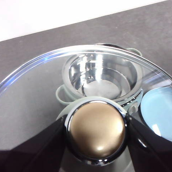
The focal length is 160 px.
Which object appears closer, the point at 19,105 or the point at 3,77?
the point at 19,105

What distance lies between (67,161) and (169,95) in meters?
0.53

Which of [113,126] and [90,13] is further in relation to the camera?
[90,13]

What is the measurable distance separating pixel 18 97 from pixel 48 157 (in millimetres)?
540

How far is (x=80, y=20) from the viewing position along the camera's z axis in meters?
0.89

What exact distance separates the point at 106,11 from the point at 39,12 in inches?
14.66

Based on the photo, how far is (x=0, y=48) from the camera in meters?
0.76

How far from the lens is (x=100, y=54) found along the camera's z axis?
0.19 meters

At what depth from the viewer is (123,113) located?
113mm

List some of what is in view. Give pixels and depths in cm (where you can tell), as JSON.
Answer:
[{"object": "plate", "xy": [167, 114], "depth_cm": 50.6}, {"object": "steamer", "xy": [102, 76]}, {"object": "glass lid", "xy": [33, 93]}]

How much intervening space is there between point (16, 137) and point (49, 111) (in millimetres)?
118

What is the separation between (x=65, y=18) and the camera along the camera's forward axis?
2.773ft

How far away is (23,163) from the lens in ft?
0.22

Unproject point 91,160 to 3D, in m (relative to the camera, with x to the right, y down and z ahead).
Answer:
(0.003, 0.045, 0.099)

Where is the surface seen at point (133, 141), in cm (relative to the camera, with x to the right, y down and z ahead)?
(3.0, 3.5, 10.2)

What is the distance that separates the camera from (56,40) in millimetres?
789

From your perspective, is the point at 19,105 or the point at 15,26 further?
the point at 15,26

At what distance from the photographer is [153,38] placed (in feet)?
2.54
